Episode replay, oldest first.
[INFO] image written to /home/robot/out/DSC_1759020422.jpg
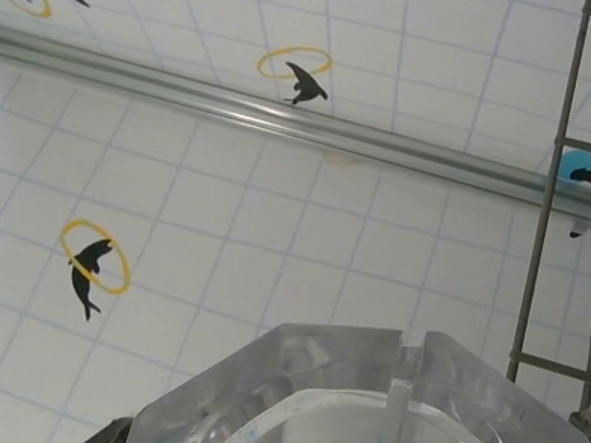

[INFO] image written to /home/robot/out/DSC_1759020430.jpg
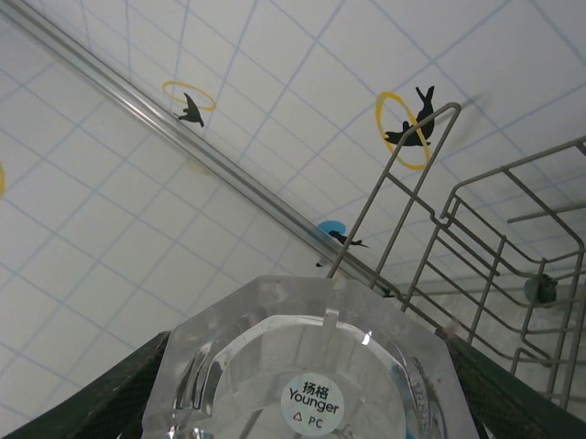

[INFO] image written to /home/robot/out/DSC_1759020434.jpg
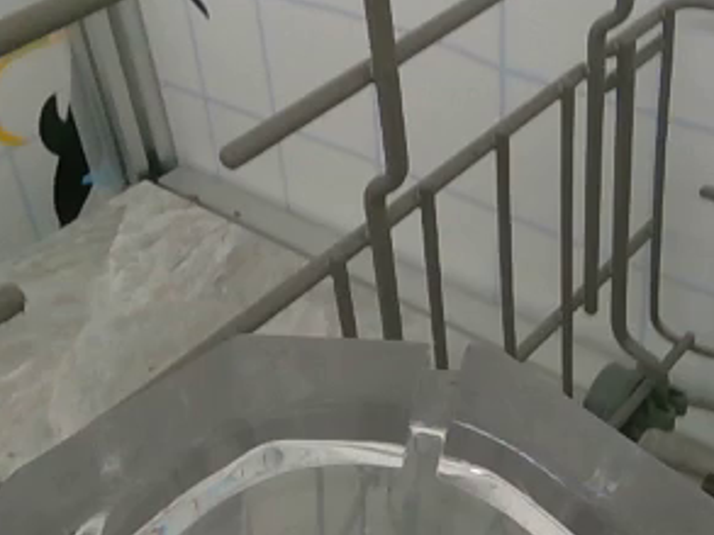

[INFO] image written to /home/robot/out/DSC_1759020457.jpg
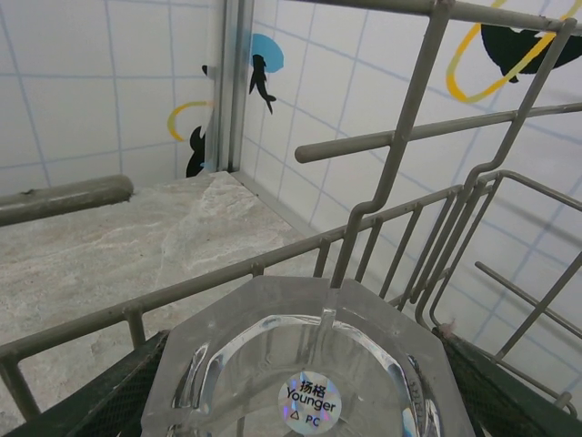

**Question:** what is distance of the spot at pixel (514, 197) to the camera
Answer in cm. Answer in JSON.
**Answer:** {"value_cm": 26.9}

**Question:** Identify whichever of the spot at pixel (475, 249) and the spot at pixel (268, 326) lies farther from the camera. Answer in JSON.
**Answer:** {"value": "spot at pixel (475, 249)"}

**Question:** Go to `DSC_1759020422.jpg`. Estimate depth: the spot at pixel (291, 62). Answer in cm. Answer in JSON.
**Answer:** {"value_cm": 64.9}

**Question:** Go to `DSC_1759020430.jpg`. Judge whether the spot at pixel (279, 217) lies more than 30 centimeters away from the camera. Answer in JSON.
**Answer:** {"value": true}

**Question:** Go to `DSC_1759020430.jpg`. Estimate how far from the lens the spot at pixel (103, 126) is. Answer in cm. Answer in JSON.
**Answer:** {"value_cm": 60.1}

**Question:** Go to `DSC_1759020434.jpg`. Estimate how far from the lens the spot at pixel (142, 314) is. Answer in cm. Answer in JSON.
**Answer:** {"value_cm": 45.9}

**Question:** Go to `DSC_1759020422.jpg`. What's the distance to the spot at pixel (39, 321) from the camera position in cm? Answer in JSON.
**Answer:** {"value_cm": 70.0}

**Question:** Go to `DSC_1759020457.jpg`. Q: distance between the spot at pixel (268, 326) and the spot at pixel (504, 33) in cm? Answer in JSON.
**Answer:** {"value_cm": 27.2}

